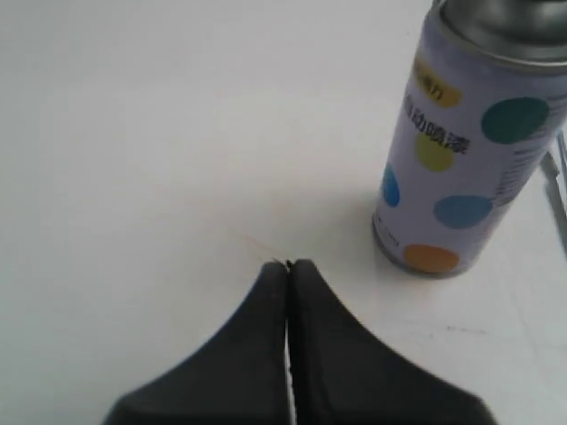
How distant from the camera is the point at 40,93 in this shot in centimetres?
32.5

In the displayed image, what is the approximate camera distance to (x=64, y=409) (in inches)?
7.88

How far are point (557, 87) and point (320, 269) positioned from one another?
13.9cm

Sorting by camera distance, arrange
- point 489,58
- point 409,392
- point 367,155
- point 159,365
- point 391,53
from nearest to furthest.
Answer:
point 409,392
point 489,58
point 159,365
point 367,155
point 391,53

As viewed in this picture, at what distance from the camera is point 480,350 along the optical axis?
0.695 feet

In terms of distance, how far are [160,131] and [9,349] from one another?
6.08 inches

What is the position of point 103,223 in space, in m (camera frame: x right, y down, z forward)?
(-0.103, 0.006, 0.257)

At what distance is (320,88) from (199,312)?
0.613 feet

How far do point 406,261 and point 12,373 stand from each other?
7.67 inches

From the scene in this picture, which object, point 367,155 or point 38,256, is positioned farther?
point 367,155

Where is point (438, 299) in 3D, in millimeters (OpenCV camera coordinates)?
(78, 44, 227)

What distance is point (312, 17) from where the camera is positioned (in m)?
0.38

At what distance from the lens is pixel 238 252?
0.24 meters

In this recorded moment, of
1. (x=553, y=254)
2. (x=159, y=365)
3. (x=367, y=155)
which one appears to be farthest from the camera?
(x=367, y=155)

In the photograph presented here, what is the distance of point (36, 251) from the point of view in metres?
0.25

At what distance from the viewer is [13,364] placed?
0.694 ft

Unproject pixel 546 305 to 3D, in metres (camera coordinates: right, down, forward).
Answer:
(0.130, 0.046, 0.225)

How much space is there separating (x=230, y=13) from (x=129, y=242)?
23.6cm

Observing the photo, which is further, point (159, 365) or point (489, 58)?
point (159, 365)

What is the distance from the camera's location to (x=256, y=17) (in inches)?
15.00

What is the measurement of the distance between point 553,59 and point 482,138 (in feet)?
0.11

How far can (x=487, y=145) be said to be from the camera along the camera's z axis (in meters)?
0.16

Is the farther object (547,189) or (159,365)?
(547,189)
